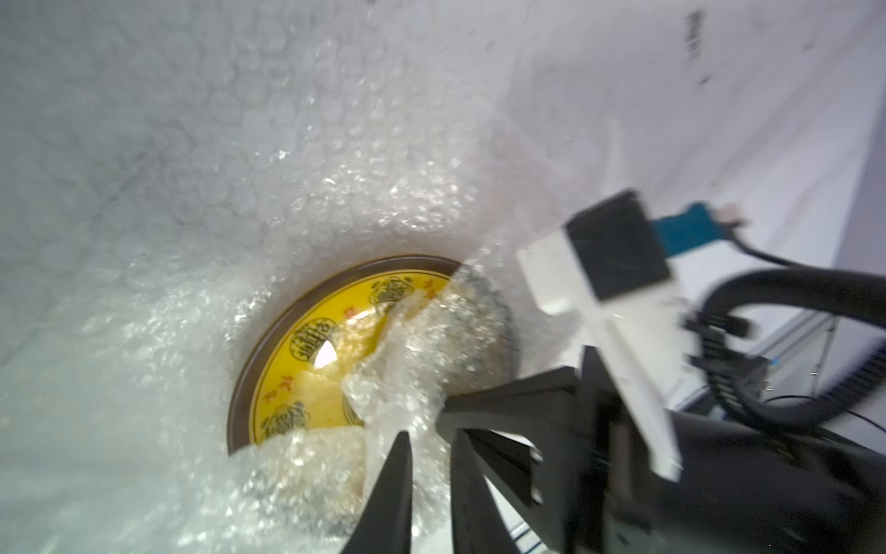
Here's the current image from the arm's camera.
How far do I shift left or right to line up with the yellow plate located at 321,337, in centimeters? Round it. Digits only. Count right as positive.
-5

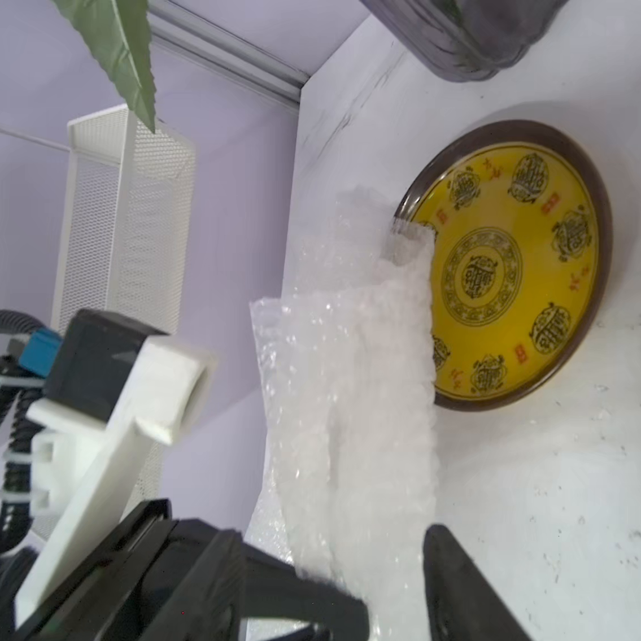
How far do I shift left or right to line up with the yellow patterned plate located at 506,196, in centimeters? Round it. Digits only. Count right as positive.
+11

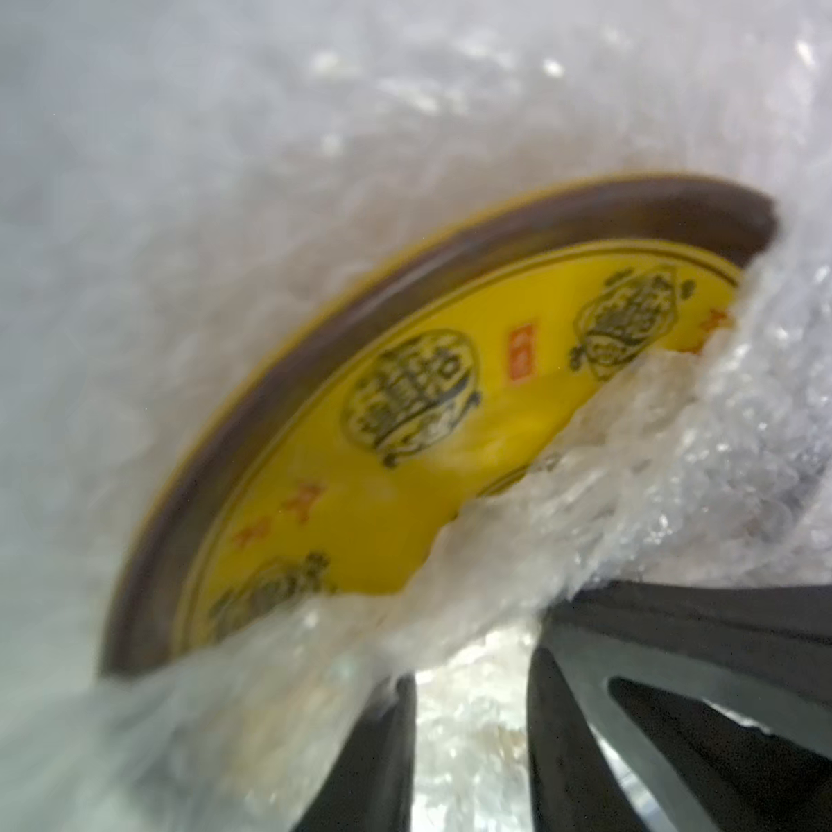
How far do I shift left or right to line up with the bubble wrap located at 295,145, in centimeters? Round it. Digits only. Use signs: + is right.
-2

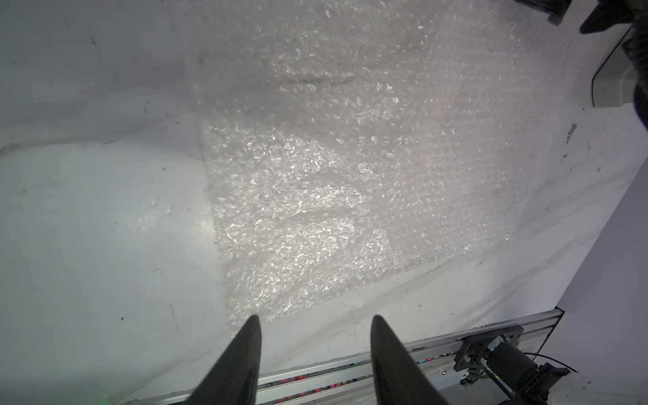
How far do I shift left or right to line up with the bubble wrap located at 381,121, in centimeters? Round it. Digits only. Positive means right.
+5

